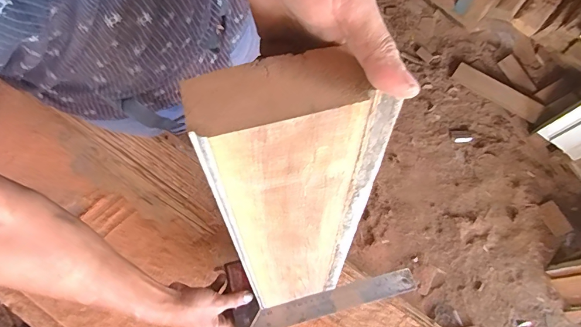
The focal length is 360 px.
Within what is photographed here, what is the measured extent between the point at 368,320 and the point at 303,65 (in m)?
0.56

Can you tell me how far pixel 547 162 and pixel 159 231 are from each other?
1285 mm

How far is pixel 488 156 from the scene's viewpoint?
52.07 inches

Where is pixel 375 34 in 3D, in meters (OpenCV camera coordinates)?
(0.046, -0.070, 0.198)

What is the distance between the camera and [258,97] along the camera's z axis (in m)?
0.21

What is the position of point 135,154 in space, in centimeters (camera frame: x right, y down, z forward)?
(-29.5, -1.7, 69.3)

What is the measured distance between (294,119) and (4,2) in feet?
0.57

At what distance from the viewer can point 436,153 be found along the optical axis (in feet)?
4.33

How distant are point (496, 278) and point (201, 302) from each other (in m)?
1.09

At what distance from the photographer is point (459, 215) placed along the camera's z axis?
49.75 inches

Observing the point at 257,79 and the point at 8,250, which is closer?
the point at 257,79

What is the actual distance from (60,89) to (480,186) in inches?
50.55

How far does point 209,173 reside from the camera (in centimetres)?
22.9

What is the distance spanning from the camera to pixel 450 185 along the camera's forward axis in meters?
1.29

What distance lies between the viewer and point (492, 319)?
118.8 centimetres

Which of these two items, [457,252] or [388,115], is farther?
[457,252]

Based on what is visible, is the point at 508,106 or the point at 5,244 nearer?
the point at 5,244

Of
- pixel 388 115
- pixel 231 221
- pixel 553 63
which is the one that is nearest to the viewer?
pixel 388 115

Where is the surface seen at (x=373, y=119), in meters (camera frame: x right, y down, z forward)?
(0.053, -0.028, 0.231)

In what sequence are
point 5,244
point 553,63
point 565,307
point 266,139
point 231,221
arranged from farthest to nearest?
point 553,63
point 565,307
point 5,244
point 231,221
point 266,139

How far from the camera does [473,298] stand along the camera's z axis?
1212mm

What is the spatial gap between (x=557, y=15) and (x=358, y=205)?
3.935ft

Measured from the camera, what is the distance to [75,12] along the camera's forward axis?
26.4cm
